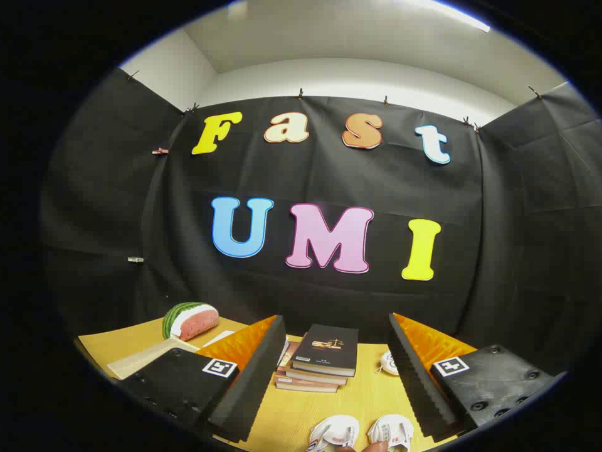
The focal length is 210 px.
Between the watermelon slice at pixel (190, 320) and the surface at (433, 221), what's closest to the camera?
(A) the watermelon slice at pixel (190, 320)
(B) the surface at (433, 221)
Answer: A
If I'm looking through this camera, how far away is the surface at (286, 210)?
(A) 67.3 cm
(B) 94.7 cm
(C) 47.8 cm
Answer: B
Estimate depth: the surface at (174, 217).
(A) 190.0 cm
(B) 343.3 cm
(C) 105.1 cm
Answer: C
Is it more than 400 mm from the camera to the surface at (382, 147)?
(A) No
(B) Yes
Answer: B
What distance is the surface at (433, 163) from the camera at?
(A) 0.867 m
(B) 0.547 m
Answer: A
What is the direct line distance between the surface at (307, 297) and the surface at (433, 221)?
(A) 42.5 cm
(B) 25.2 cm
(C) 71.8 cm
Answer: C
